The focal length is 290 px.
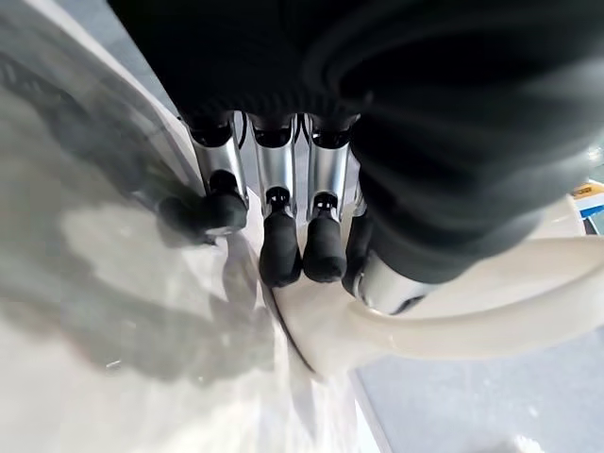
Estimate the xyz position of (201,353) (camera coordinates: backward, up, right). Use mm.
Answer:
(-99, -37, -35)

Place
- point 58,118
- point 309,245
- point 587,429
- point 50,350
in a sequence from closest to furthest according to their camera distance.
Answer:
point 50,350
point 58,118
point 309,245
point 587,429

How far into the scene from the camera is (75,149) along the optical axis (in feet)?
0.26

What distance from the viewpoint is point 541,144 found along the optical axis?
4.7 cm

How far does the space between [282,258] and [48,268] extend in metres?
0.08

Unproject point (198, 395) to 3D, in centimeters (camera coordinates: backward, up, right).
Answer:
(-9.0, -4.6, -3.3)

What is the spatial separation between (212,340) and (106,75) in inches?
4.00

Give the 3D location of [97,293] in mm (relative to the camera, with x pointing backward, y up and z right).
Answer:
(-70, -12, -50)

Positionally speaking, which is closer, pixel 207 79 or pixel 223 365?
pixel 207 79

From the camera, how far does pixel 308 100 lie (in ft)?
0.23

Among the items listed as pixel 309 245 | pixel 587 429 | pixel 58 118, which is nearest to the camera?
pixel 58 118

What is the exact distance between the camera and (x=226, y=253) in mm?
138

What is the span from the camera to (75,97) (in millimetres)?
88

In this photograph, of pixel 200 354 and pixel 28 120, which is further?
pixel 200 354

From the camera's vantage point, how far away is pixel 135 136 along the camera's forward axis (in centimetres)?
10.8

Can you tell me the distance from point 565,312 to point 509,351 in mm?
30

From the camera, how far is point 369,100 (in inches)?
2.18

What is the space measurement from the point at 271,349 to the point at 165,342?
7.1cm

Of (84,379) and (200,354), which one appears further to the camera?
(200,354)

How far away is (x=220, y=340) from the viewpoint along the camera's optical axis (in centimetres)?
11.0

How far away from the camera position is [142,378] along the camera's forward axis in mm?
73

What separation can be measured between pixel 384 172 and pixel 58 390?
7.7 centimetres

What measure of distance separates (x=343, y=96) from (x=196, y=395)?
0.299 ft
